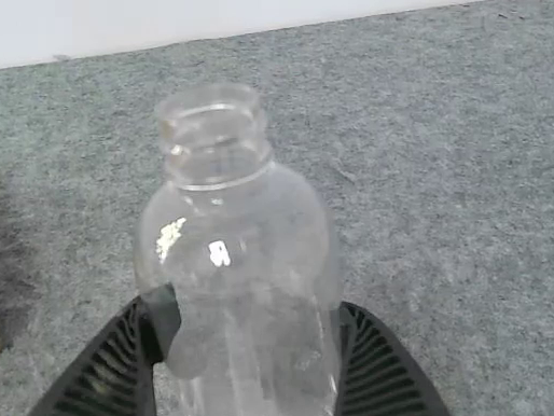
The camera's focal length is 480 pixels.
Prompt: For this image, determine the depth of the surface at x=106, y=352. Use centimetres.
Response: About 10.0 cm.

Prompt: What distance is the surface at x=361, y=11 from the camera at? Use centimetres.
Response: About 51.7 cm.

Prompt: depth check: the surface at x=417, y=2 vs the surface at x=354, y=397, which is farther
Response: The surface at x=417, y=2.

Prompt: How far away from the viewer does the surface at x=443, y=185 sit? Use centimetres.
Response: About 34.5 cm.

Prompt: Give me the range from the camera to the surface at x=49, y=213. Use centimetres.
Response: About 32.3 cm.

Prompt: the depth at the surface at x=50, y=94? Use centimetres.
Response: About 41.9 cm.

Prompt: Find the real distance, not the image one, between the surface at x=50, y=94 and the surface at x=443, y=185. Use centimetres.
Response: About 33.2 cm.

